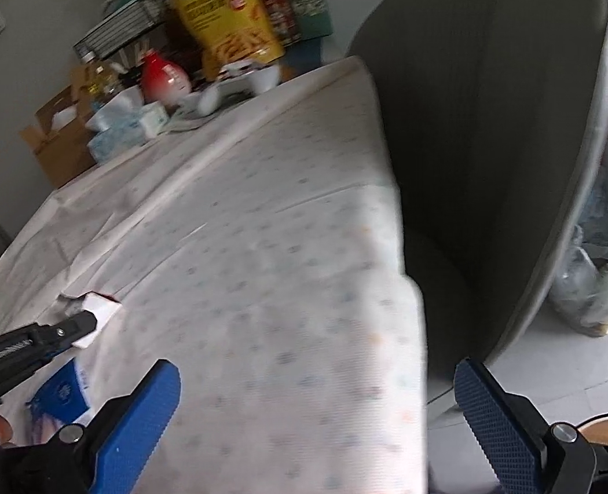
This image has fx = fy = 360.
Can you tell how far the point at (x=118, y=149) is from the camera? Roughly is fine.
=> Around 22 inches.
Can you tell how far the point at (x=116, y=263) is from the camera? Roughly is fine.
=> Around 13 inches.
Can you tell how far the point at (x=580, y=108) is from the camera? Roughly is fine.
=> Around 8 inches.
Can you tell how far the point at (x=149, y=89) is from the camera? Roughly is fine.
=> Around 25 inches.
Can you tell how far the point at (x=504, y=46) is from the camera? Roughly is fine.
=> Around 12 inches.
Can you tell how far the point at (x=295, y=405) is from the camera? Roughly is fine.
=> Around 7 inches.
